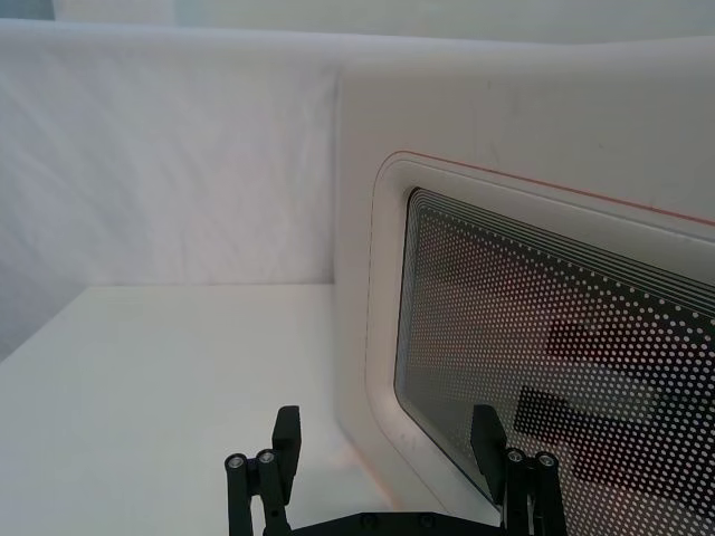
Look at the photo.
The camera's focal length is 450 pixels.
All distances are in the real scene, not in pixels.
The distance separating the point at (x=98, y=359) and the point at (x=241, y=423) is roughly 17.1 centimetres.
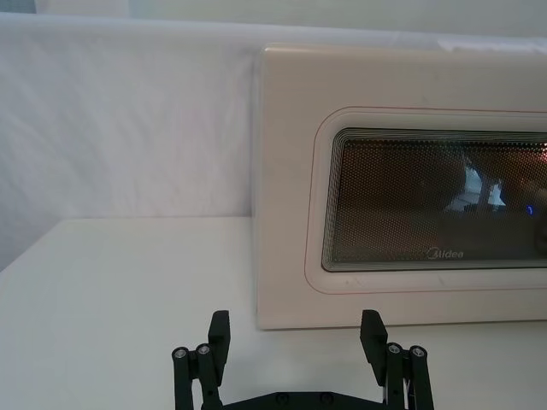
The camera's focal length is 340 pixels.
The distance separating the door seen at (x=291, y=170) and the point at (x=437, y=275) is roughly 17.1 centimetres.
